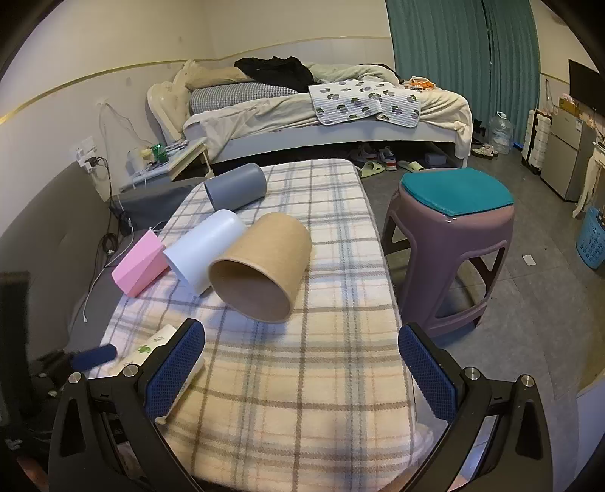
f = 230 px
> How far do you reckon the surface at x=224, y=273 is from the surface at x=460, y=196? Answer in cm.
Approximately 48.8 cm.
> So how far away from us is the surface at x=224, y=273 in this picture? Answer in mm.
Somewhere near 232 mm.
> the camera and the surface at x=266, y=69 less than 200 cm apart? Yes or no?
Yes.
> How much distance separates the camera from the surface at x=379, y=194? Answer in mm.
Somewhere near 1286 mm.
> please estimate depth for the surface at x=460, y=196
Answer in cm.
Looks like 41.5 cm.
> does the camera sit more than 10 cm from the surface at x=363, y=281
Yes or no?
Yes.
